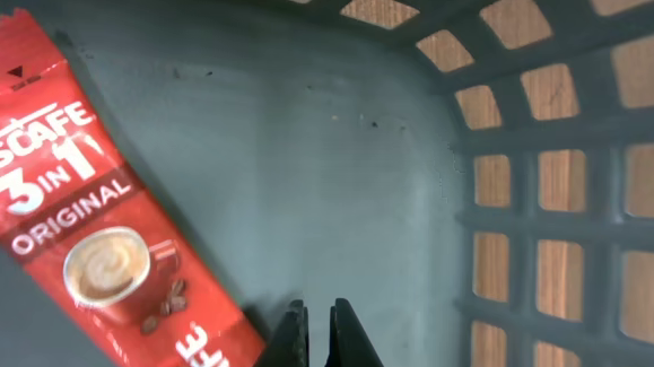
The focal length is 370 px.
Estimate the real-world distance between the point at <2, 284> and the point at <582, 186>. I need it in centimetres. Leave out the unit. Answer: 15.4
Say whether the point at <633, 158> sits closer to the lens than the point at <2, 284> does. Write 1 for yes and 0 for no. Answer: 0
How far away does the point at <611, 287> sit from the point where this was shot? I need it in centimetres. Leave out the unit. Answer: 10.7
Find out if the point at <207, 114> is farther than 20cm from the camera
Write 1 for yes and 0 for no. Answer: 0
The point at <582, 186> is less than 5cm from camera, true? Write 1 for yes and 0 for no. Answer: 0
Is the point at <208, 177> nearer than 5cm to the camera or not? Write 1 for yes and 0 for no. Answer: 0
